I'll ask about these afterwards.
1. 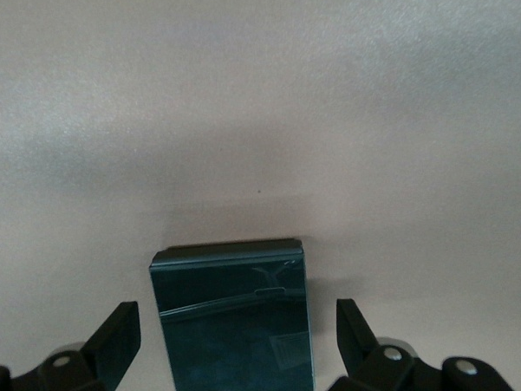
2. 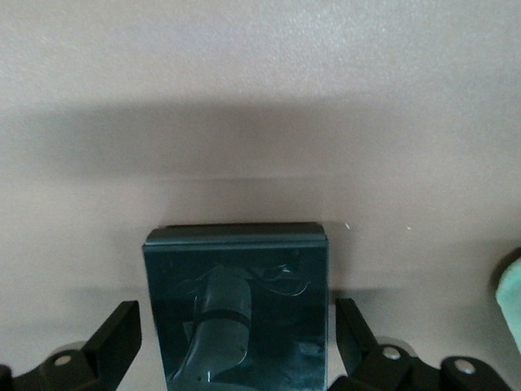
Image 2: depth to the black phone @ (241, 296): 13 centimeters
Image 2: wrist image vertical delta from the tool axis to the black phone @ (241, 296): up by 2 centimeters
